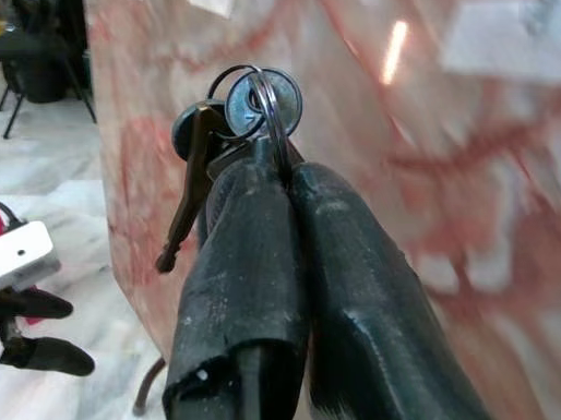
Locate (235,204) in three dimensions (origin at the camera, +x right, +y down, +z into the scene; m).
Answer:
(-0.007, -0.001, 0.071)

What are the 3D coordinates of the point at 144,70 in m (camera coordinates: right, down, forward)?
(-0.183, -0.188, 0.572)

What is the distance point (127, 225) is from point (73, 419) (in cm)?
50.0

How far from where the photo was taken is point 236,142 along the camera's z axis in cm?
11.0

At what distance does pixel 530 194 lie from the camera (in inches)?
8.13

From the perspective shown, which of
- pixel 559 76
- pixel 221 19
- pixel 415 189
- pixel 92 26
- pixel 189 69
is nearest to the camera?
pixel 559 76

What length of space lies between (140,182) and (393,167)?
51.1 centimetres

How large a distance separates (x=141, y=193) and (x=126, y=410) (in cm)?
58.4

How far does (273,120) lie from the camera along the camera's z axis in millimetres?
101

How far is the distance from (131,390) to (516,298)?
40.26 inches

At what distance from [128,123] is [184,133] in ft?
1.99

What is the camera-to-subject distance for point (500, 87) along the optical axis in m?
0.21

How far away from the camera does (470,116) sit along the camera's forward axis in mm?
222

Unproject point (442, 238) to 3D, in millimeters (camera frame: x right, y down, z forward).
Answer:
(93, 16, 252)

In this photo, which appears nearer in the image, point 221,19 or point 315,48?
point 315,48

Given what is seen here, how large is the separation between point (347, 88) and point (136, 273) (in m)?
0.65

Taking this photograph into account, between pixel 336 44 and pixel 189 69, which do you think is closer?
pixel 336 44

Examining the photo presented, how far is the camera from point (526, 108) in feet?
0.66

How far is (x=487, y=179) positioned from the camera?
22.2cm

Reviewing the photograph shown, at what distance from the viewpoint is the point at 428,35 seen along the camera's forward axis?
0.753ft

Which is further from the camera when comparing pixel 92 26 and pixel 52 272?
pixel 92 26

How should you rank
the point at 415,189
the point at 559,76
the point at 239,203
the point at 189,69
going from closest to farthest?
1. the point at 239,203
2. the point at 559,76
3. the point at 415,189
4. the point at 189,69

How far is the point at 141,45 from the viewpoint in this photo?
0.56 meters
